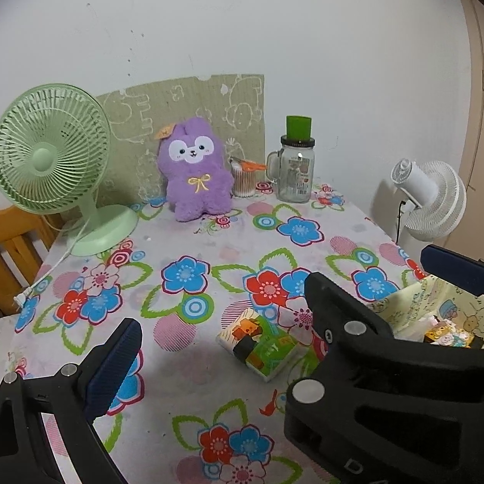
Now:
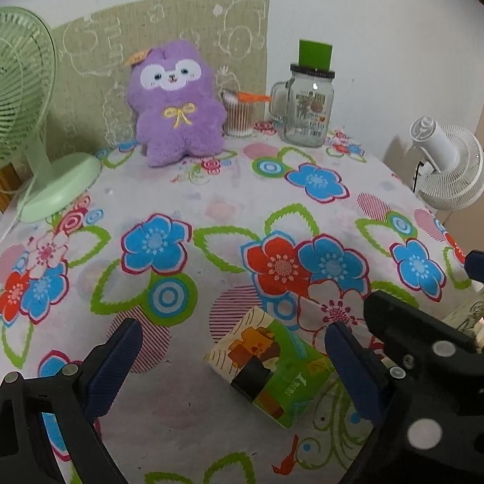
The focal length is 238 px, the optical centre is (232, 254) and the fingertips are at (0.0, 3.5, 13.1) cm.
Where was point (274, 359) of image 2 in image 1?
[258, 335]
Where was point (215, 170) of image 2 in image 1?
[225, 225]
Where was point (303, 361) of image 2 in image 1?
[276, 337]
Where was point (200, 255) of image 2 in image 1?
[216, 282]
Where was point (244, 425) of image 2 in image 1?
[242, 380]
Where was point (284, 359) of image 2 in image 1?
[264, 335]
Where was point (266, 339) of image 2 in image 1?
[254, 325]
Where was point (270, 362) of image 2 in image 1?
[256, 337]
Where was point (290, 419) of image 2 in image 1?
[268, 371]
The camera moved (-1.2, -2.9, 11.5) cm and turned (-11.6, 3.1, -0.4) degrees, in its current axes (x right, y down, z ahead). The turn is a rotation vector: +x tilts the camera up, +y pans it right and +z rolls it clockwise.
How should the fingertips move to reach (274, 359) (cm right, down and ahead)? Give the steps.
Match in image 1: (258, 335)
Lens distortion: small
Without the rotation = (258, 335) rotated by (11.6, -3.1, 0.4) degrees = (244, 284)
Disparity in y = 284 - 359 = -75 px
Pixels from centre = 284 - 254 = 30 px
Depth = (focal length × move down - pixels from centre × move ahead) / disparity = (238 × (-2.9) - 30 × 11.5) / (-75) = (-690.2 - 345) / (-75) = -1035.2 / (-75) = 13.8 cm
Right of the camera ≈ 2.6 cm
Down from the camera ≈ 6.7 cm
From the fingertips = (right, down, depth) - fingertips = (2.6, 6.7, 13.8) - (0.0, 3.5, 13.1) = (2.6, 3.2, 0.7) cm
Would closing now pinch that exact spot? no
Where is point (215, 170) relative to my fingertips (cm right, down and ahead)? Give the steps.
Match in image 1: (225, 225)
Lens distortion: small
Without the rotation = (225, 225) rotated by (11.6, -3.1, 0.4) degrees = (212, 174)
Disparity in y = 174 - 170 = 4 px, too small to triangulate
Depth by eye ≈ 30.8 cm
Right of the camera ≈ -2.4 cm
Down from the camera ≈ -11.4 cm
From the fingertips = (right, down, depth) - fingertips = (-2.4, -11.4, 30.8) - (0.0, 3.5, 13.1) = (-2.4, -14.9, 17.7) cm
Would closing now pinch that exact spot? no
